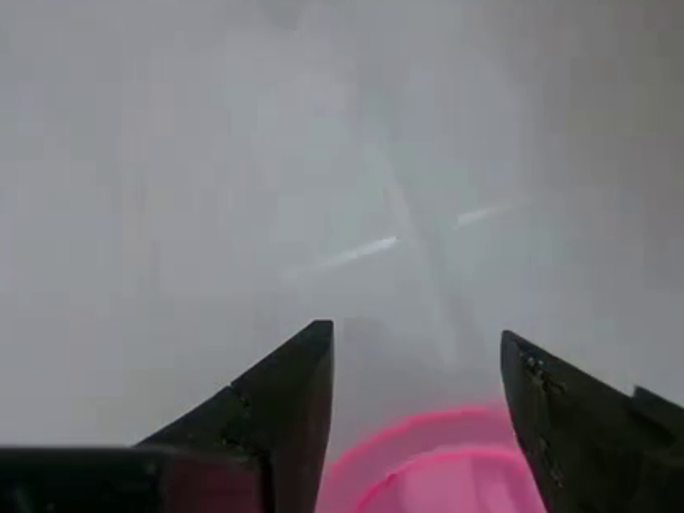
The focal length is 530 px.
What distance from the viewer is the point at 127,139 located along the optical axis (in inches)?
8.56

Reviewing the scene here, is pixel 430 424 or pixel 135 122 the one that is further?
pixel 135 122

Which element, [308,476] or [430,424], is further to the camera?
[430,424]

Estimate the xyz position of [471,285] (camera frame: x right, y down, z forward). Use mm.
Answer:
(52, 12, 209)

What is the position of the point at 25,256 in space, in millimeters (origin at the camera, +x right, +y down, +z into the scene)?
(-124, 0, 209)

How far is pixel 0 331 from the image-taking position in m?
0.204

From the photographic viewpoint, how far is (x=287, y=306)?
8.15 inches

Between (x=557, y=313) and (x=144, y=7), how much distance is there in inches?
8.52

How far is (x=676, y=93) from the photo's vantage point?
0.224 meters

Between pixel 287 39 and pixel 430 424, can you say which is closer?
pixel 430 424

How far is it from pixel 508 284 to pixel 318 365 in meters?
0.142

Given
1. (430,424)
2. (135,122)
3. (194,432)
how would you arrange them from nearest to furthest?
(194,432) → (430,424) → (135,122)

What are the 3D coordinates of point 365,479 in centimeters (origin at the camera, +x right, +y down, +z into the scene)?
(0.9, 8.2, 19.4)

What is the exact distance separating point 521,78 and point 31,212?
0.210 m

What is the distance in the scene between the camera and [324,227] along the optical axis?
212mm

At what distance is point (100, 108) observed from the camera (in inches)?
8.64

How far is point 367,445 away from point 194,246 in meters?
0.102

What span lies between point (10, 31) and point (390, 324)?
0.662ft

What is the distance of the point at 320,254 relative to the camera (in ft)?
0.690

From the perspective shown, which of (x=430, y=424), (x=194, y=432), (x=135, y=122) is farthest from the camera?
(x=135, y=122)

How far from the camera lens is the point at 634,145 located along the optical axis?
22.0cm

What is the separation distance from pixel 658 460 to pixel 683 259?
7.50 inches

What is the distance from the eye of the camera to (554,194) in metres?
0.215
